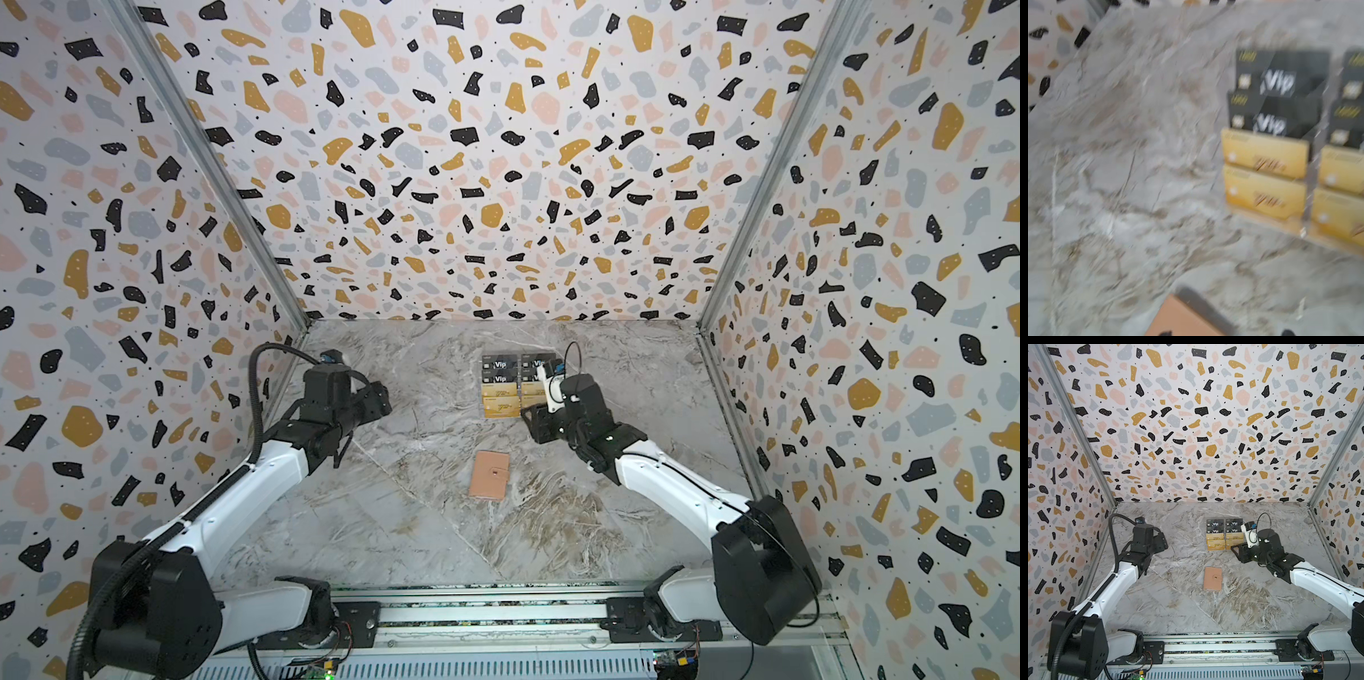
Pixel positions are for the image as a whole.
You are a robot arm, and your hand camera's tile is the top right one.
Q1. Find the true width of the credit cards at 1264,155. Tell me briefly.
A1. Around 1.3 inches, I'd say.

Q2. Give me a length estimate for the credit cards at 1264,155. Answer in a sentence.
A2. I'd say 3.3 inches.

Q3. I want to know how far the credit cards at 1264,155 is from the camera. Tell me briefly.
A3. 9.9 inches, roughly.

